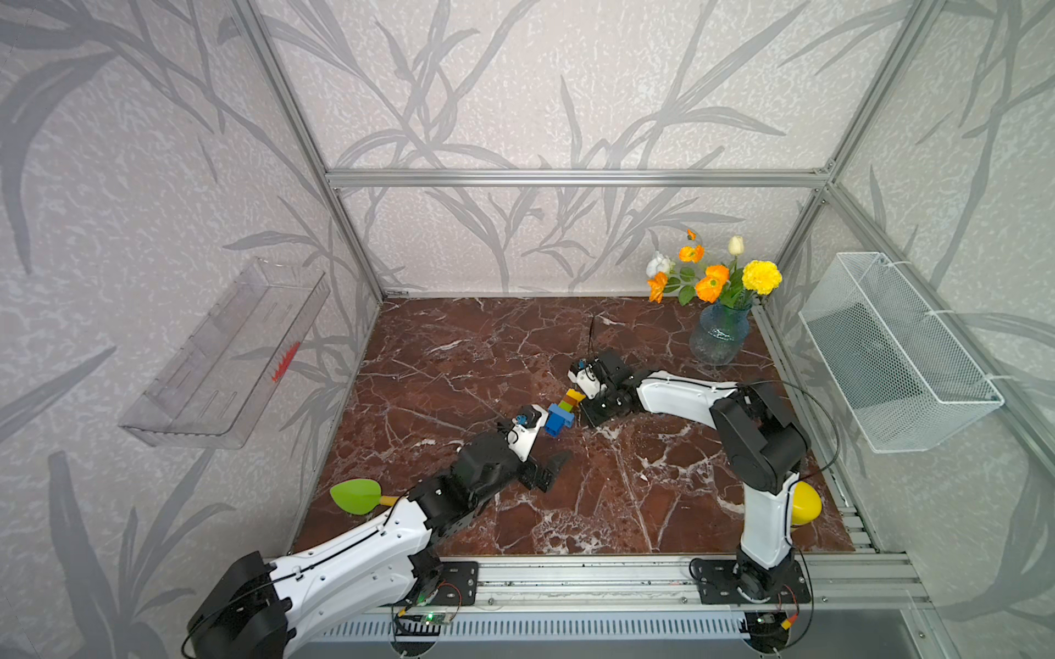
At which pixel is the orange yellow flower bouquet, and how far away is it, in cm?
(734, 285), 88.7 cm
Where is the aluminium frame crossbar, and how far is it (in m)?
(777, 178), 0.958 m
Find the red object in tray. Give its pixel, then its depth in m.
(290, 353), 0.701 m
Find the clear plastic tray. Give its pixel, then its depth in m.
(217, 378), 0.686 m
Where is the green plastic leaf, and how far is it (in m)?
(359, 496), 0.847 m
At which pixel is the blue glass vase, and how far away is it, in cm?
(719, 331), 99.4 cm
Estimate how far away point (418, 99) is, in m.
0.85
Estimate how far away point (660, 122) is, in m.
0.89
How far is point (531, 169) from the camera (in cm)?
96.6
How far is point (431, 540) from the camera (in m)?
0.57
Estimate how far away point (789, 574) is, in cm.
75.5
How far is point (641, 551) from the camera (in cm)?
79.2
